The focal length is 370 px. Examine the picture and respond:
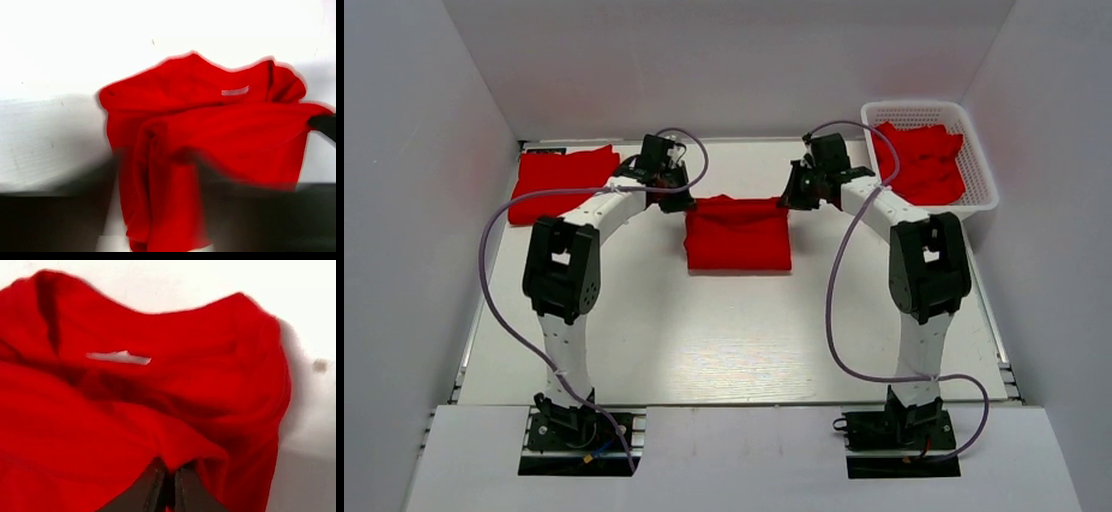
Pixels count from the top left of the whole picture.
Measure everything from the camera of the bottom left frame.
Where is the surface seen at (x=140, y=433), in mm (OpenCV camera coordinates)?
(-12, 21, 163)

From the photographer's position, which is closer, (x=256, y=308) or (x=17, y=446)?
(x=256, y=308)

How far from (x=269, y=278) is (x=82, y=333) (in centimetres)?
11.5

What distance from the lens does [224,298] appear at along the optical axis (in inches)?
7.52

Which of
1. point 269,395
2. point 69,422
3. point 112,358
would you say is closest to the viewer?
point 269,395

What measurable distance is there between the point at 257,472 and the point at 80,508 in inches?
4.37

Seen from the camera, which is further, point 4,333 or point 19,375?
point 4,333

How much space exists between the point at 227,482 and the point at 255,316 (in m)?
0.08

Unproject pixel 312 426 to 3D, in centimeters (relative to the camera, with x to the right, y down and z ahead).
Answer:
(7.1, 2.0, 17.6)

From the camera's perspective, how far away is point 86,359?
0.753 ft

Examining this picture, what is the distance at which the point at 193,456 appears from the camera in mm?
136

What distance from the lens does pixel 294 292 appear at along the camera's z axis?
6.89 inches

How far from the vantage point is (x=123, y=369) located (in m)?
0.21

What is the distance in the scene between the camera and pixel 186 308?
8.07 inches

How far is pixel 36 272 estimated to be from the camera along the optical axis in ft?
0.79

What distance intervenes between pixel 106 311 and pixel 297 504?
0.504ft

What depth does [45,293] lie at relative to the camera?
0.792ft

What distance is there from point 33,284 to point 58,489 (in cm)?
12.8

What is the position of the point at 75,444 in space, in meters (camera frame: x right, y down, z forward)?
(-0.049, 0.031, 0.194)

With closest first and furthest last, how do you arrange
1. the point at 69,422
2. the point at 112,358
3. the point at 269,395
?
1. the point at 269,395
2. the point at 69,422
3. the point at 112,358

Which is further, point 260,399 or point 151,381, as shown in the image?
point 151,381

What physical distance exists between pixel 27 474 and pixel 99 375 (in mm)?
82

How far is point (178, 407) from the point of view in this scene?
0.19 meters
